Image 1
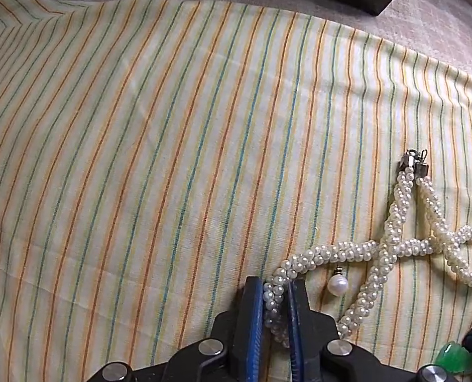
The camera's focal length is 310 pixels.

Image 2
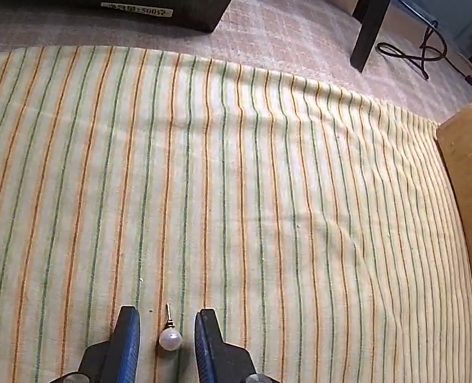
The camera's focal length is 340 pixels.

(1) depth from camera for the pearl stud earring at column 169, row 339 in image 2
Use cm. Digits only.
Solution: 11.9
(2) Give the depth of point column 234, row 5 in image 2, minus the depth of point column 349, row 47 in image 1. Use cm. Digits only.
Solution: 8.6
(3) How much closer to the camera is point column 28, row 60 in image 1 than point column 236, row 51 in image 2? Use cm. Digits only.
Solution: 8.0
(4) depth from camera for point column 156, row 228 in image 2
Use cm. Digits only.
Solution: 13.9
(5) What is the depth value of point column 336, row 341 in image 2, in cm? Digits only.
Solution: 14.9
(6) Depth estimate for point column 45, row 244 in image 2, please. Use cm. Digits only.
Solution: 11.7
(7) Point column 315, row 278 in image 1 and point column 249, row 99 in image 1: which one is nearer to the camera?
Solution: point column 315, row 278 in image 1
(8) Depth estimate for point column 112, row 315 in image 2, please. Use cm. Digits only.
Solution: 11.7
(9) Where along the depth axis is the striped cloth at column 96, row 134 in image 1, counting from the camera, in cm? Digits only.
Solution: 12.9
